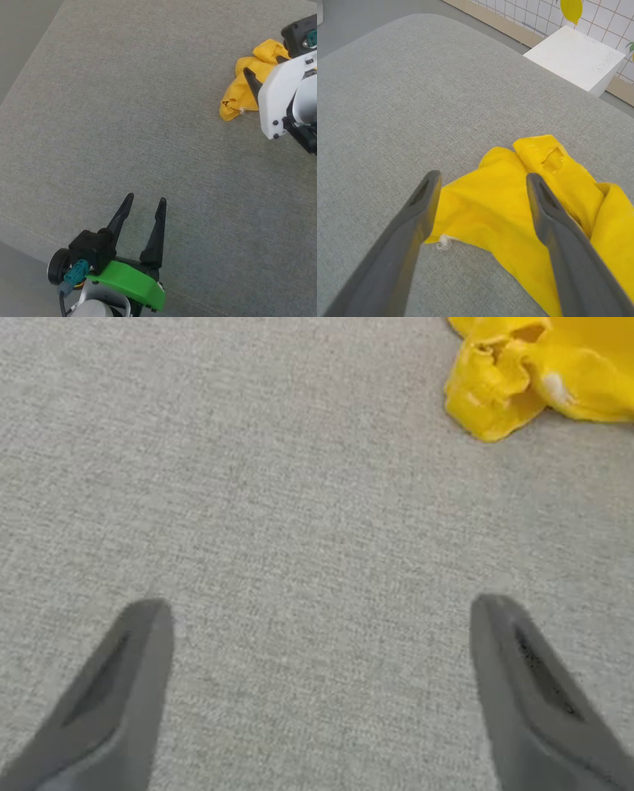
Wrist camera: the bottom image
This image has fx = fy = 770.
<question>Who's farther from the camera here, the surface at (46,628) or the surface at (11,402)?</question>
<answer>surface at (11,402)</answer>
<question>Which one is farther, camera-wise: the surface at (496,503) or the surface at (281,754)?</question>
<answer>surface at (496,503)</answer>
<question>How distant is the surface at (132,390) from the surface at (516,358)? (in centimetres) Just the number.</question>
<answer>12.6</answer>
